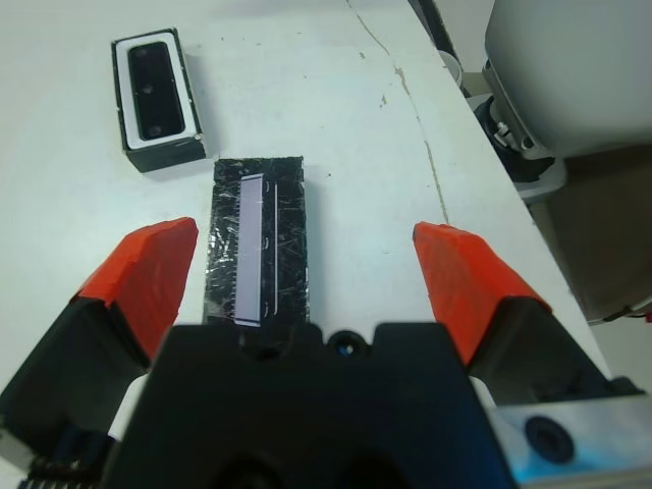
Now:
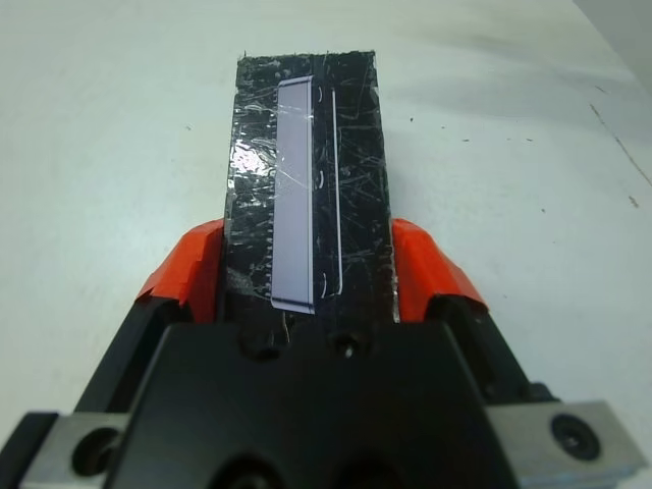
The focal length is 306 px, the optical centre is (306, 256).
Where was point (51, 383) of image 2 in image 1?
[66, 223]
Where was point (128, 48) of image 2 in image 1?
[18, 31]
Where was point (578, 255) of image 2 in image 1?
[336, 80]
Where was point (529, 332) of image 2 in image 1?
[307, 127]
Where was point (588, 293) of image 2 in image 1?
[340, 99]
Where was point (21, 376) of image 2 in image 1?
[48, 227]
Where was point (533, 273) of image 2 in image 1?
[310, 97]
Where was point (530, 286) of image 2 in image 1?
[308, 105]
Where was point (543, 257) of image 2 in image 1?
[316, 87]
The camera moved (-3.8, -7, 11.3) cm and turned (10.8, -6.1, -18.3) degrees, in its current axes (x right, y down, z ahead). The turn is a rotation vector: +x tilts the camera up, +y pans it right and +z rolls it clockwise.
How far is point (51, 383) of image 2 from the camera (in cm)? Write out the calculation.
In image 1: (66, 223)
Lens distortion: small
Without the rotation = (66, 223) rotated by (-10.8, 6.1, 18.3) degrees = (130, 218)
Parallax in y = 218 - 383 = -165 px
Pixels from centre = 218 - 256 = -38 px
Depth = (focal length * move down - pixels from centre * move ahead) / parallax = (306 * (-7) - (-38) * 11.3) / (-165) = (-2142 - (-429.4)) / (-165) = -1712.6 / (-165) = 10.4 cm
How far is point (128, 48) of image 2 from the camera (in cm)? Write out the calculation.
In image 1: (18, 31)
Lens distortion: too large to triangulate
Estimated depth ≈ 20.6 cm
